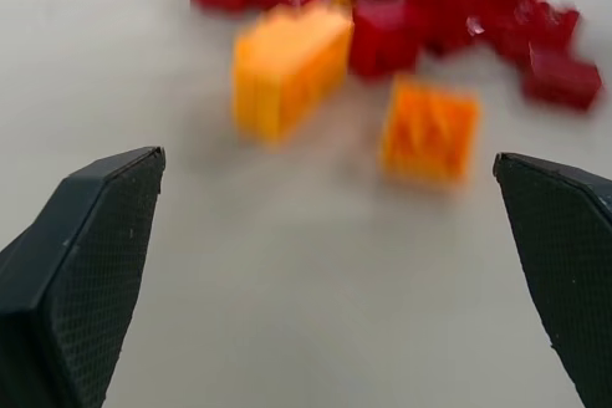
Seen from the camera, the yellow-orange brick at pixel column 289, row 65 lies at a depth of 0.170 m.
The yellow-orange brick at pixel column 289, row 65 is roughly 0.040 m across.
